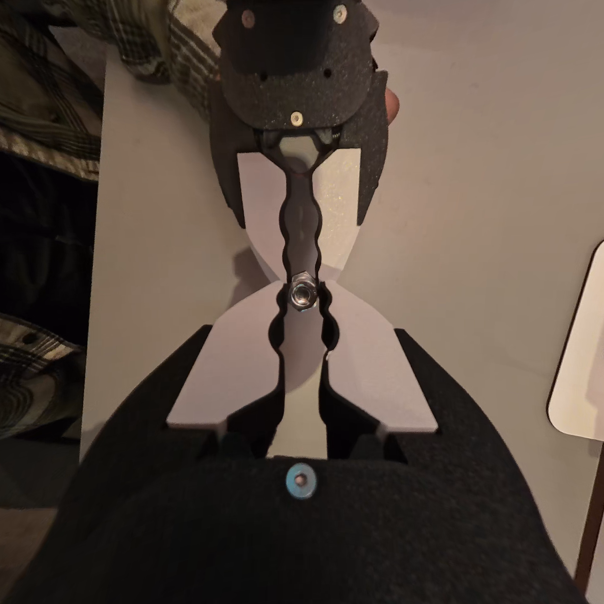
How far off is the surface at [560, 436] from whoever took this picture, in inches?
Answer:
Around 11.6 in.
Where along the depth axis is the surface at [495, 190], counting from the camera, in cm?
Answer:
Around 27.0 cm.
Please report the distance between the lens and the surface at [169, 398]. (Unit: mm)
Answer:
Around 68 mm.
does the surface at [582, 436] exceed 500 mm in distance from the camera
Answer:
No.
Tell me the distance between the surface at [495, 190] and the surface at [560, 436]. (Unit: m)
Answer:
Around 0.290 m.
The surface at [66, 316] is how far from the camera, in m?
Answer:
Around 0.310 m.
